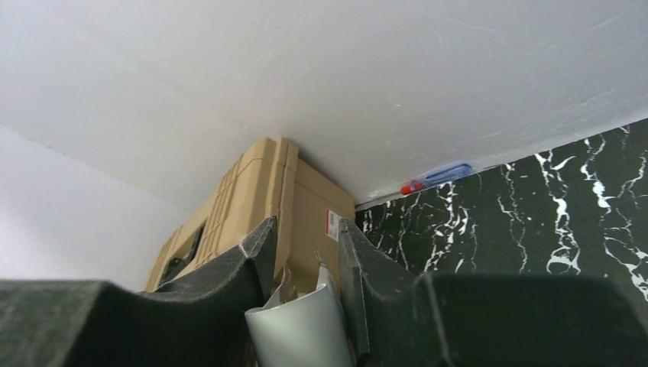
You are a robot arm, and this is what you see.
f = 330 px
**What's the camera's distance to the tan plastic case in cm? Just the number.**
46.1

